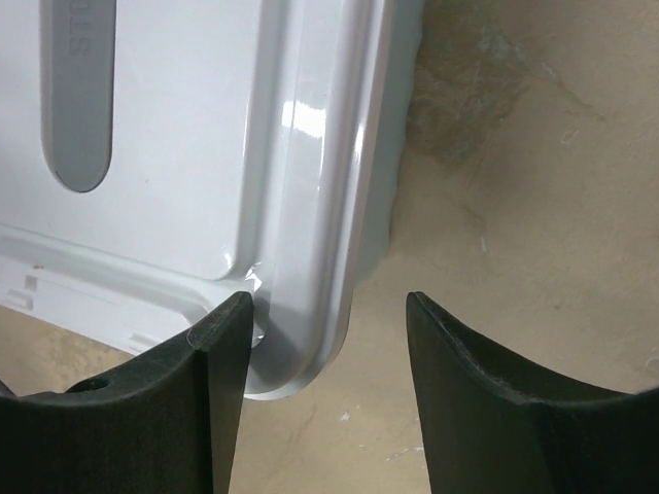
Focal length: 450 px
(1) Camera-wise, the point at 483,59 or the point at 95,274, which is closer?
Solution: the point at 95,274
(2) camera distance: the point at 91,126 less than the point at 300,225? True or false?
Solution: false
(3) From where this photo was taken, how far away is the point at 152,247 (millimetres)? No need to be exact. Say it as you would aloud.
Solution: one hundred fifty-five millimetres
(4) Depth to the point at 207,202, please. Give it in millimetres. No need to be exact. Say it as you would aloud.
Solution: one hundred forty-three millimetres
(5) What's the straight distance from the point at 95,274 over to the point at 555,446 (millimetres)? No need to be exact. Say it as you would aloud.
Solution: one hundred sixty-six millimetres
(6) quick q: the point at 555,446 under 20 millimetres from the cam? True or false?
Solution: false
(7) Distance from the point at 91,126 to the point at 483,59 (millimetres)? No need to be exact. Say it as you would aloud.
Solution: two hundred three millimetres
